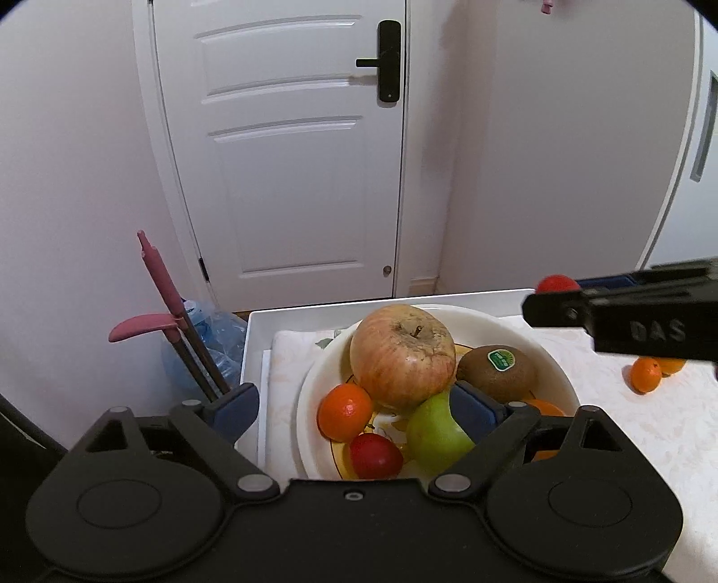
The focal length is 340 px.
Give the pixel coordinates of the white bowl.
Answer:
[516, 328]

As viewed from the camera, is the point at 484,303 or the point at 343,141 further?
the point at 343,141

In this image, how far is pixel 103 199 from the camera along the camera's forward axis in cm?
62.2

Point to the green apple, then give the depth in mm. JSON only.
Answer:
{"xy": [433, 433], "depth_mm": 174}

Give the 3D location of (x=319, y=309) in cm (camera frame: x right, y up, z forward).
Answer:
(-2.9, 0.2, 27.1)

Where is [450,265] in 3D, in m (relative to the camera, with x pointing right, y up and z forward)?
(0.375, 0.179, 1.259)

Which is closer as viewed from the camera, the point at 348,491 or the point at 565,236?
the point at 348,491

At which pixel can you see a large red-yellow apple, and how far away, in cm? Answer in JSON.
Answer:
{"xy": [402, 354], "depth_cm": 19.4}

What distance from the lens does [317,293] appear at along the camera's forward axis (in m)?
1.396

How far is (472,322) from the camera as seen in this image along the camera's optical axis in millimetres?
267

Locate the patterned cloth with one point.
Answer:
(628,426)

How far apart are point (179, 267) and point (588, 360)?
4.078ft

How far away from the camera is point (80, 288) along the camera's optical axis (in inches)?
21.51

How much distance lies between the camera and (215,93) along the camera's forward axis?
2.593 ft

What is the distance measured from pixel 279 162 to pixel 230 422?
1040 mm

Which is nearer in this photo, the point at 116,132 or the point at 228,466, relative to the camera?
the point at 228,466

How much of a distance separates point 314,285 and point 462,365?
1.166m

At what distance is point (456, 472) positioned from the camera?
0.064m

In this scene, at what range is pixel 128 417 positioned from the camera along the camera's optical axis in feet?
0.262

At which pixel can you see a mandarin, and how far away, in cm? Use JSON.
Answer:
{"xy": [346, 411], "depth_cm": 19.7}

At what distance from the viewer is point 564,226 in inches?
22.59

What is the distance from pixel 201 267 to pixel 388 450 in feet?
4.032
